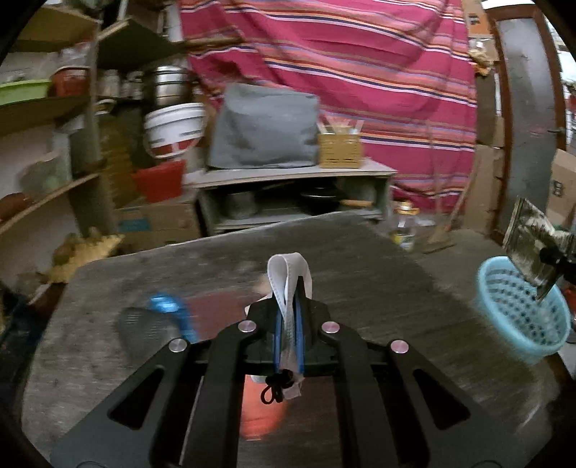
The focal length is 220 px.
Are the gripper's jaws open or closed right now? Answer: The gripper looks closed, or nearly so, around a crumpled white item.
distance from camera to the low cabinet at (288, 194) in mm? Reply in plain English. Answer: The low cabinet at (288, 194) has a depth from the camera of 960 mm.
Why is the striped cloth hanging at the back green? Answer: It's actually pink, not green.
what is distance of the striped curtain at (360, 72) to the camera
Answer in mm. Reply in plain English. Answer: The distance from the camera to the striped curtain at (360, 72) comes out to 916 mm.
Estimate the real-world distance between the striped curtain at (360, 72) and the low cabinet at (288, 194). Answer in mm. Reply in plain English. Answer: From the striped curtain at (360, 72) to the low cabinet at (288, 194) it is 781 mm.
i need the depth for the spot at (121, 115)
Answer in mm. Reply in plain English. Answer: Measured from the camera, the spot at (121, 115) is 749 mm away.
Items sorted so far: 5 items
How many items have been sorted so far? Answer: So far, 5 items have been sorted.
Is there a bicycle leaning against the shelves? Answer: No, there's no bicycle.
